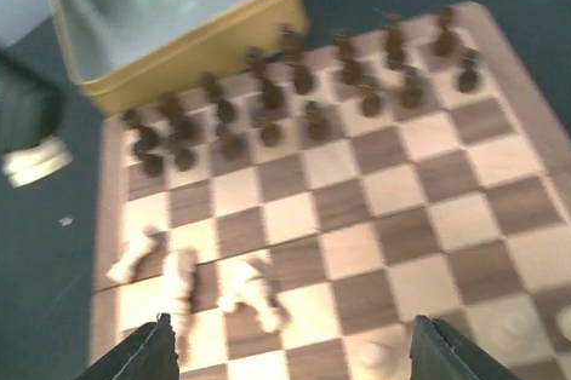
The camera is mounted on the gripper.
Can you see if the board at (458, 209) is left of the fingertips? Nope
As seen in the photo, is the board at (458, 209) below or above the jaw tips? Above
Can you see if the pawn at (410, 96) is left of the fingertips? Nope
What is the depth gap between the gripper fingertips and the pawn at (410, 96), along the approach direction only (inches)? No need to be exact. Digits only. 8
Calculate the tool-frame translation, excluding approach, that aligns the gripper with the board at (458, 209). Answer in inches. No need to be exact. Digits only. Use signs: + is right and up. 4, -2
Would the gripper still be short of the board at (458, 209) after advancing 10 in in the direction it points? Nope
